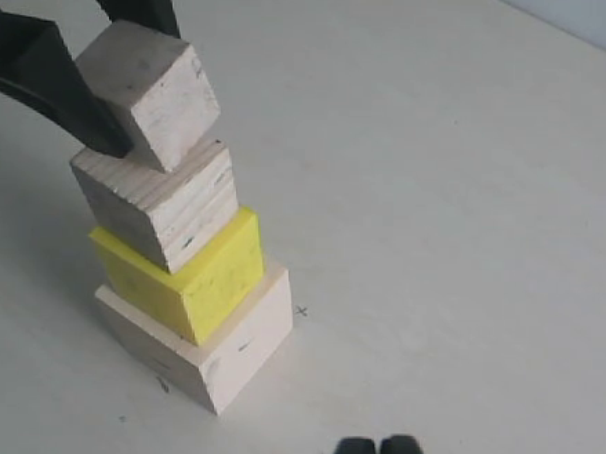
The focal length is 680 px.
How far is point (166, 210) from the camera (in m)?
0.301
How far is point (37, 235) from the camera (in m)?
0.511
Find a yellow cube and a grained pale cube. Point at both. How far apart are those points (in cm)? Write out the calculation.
Yellow cube: pixel (192, 298), depth ≈ 34.6 cm
Grained pale cube: pixel (148, 76), depth ≈ 27.1 cm
Gap in the image plane ≈ 8.8 cm
Depth gap = 34.6 - 27.1 = 7.5 cm
Straight-line distance = sqrt(gap in the image plane^2 + depth gap^2) = sqrt(8.8^2 + 7.5^2) = 11.6 cm
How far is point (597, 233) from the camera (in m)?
0.540
